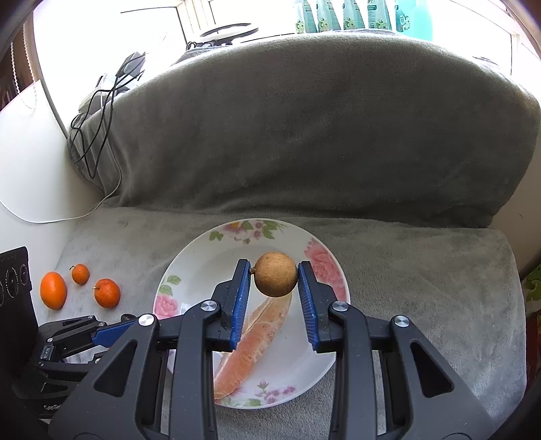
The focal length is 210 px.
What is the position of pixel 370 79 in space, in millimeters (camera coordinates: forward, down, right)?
(131, -110, 81)

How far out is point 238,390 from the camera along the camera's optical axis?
115mm

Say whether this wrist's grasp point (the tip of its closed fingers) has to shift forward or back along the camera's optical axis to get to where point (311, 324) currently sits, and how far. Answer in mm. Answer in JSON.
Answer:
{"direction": "back", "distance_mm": 56}

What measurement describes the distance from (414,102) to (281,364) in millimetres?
242

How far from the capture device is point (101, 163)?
1.017ft

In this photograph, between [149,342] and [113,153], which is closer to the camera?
[149,342]

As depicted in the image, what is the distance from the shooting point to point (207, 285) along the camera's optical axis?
0.200 meters

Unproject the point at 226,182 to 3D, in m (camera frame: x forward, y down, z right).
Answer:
(0.267, -0.041, -0.060)

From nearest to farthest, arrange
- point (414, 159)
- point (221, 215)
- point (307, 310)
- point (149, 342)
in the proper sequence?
point (149, 342) → point (307, 310) → point (414, 159) → point (221, 215)

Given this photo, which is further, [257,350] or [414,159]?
[414,159]

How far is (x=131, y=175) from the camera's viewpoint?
0.305 metres

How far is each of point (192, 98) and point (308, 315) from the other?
219 mm

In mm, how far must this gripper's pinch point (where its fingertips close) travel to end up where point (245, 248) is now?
86

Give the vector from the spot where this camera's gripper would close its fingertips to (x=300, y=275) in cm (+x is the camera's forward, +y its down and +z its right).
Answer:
(-2.1, -0.4, 1.4)

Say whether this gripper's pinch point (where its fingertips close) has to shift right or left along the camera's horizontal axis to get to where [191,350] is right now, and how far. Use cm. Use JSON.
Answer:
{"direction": "left", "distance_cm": 2.7}

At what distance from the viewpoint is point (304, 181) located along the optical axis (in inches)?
9.20

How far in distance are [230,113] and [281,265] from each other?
159 millimetres

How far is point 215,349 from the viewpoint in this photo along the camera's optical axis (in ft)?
0.211

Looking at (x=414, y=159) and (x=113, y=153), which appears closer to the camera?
(x=414, y=159)

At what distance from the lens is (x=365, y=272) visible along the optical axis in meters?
0.182

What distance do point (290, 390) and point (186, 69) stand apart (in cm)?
29.3

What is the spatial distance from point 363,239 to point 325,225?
0.046 meters

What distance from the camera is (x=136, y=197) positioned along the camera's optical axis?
341 mm

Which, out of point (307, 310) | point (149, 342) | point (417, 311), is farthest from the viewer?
point (417, 311)

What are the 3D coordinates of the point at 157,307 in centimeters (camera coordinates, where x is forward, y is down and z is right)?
(16.6, 9.1, -11.2)

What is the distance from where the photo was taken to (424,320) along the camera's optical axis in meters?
0.133

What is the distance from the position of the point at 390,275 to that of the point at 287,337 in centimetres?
11.3
